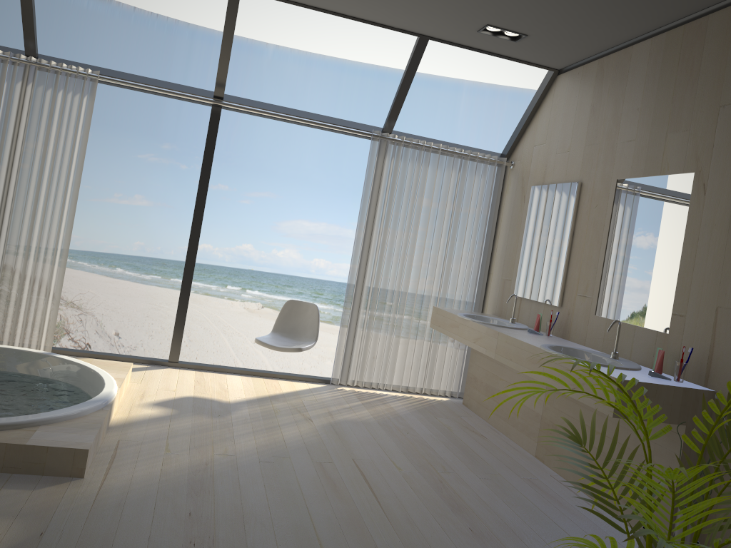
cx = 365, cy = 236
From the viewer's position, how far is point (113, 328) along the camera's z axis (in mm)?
14278

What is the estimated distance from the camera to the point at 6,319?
14.6 ft

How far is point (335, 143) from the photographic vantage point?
15.4m

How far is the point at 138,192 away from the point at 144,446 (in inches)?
474

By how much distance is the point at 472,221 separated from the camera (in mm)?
5317

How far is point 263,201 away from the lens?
15158mm

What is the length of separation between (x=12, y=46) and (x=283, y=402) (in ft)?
38.4

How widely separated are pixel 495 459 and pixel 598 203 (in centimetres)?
176

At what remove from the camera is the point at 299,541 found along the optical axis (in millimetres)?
2464

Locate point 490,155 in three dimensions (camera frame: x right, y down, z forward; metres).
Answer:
(1.06, -0.68, 5.32)

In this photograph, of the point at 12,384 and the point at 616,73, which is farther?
the point at 616,73

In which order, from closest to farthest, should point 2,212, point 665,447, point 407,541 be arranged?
point 407,541, point 665,447, point 2,212

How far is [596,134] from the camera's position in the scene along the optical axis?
427 centimetres

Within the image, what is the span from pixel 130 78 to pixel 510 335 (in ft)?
10.9

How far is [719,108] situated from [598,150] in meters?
1.01

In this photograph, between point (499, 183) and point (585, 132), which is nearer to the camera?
point (585, 132)

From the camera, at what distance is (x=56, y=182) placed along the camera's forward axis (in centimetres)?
457

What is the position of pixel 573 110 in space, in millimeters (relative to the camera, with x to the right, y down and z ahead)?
(1513, -910, 4594)

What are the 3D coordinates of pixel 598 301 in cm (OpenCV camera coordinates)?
(146, 41, 395)

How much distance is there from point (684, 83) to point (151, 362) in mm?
4079

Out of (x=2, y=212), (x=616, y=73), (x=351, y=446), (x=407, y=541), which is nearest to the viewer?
(x=407, y=541)

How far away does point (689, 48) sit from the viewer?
3.53 meters

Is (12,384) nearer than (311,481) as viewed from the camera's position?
No
